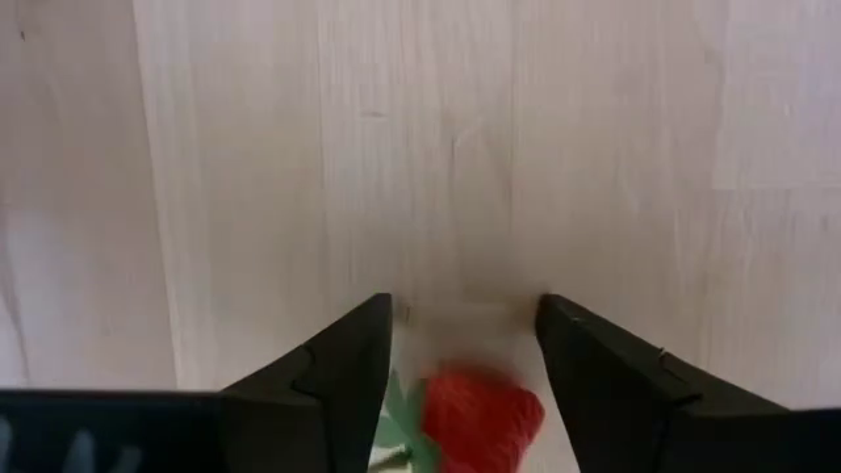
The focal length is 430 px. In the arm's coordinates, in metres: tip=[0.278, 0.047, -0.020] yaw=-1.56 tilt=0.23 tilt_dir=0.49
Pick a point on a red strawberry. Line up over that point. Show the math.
Red strawberry: pixel (480, 419)
Going straight down, the gripper lands at: (463, 314)
Gap right in the picture ~ 0.004 m
Gap up in the picture ~ -0.023 m
Picture right, in the arm's axes = (cos(yaw), sin(yaw)) = (cos(-1.56), sin(-1.56)) = (0.011, -1.000)
Picture up, in the arm's axes = (-sin(yaw), cos(yaw)) = (1.000, 0.011)
Move = gap right * picture right + gap up * picture up = 0.004 * (0.011, -1.000) + (-0.023) * (1.000, 0.011) = (-0.023, -0.004) m
New position = tip + move = (0.278, 0.047) + (-0.023, -0.004) = (0.255, 0.043) m
Length of the move = sqrt((-0.023)**2 + (-0.004)**2) = 0.023 m
Already lined up (within 0.02 m)? 0.023 >= 0.02, so no
